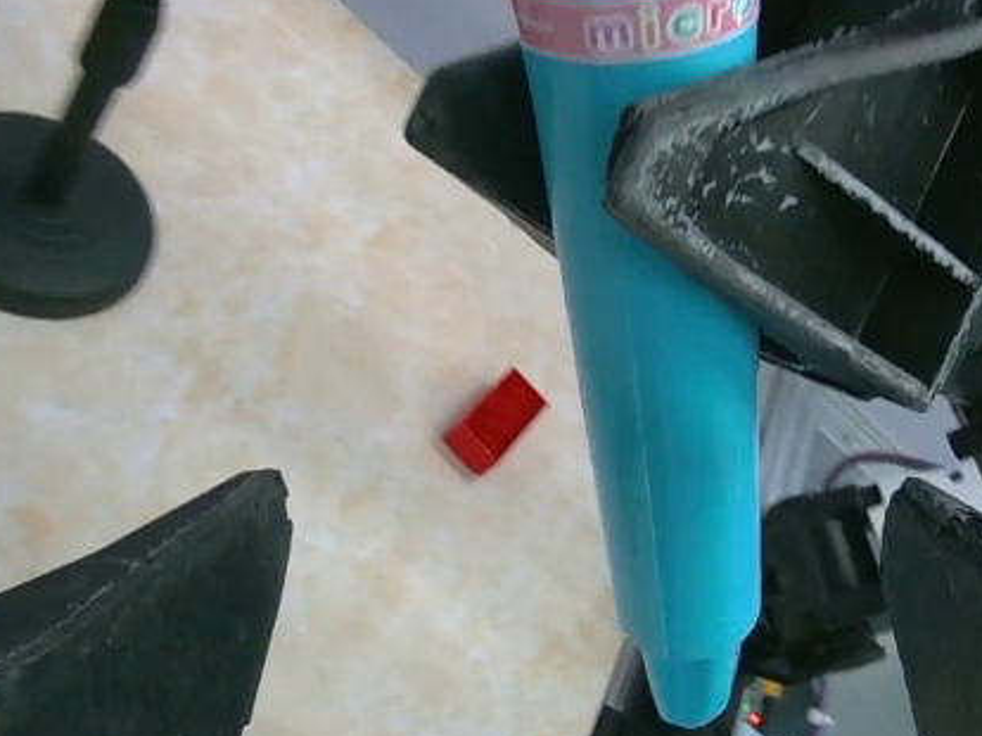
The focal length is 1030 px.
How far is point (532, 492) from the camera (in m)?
0.60
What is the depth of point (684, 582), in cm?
18.9
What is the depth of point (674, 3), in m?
0.13
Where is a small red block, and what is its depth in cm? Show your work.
Location: (496, 423)
Edges: (456, 461), (532, 386)
Size in the image = √((532 - 456)² + (461 - 386)²) = 107 px
True size ≈ 6.5 cm
Depth = focal length · true size / size in the image = 1030 · 6.5 / 107 = 62.6 cm
